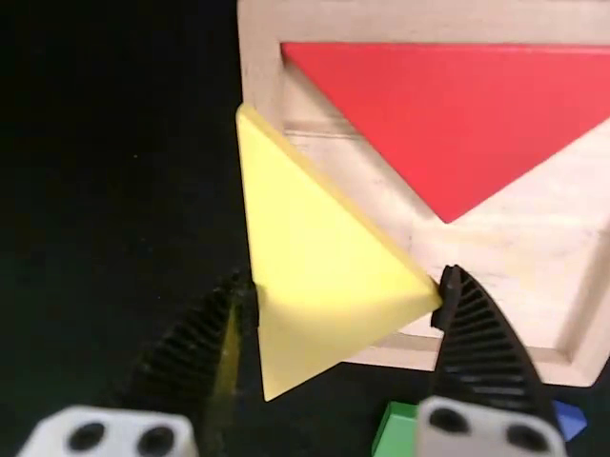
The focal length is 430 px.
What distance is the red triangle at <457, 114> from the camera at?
12.4 cm
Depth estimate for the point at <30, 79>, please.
13.2 cm
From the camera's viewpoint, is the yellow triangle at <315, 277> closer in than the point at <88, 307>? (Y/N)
Y
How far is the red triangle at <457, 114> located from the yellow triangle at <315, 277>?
6.2 cm
